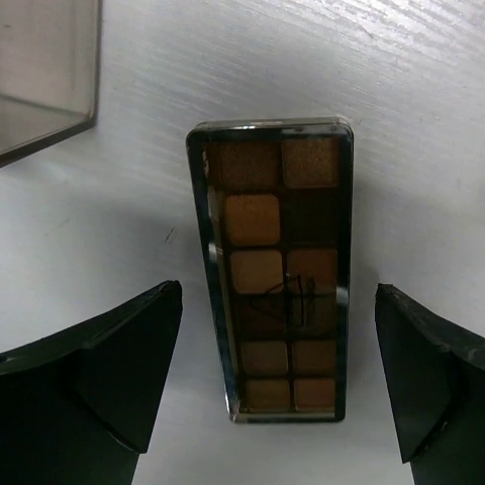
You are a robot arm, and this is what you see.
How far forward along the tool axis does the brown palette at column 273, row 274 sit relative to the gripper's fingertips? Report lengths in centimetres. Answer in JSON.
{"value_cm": 0.5}

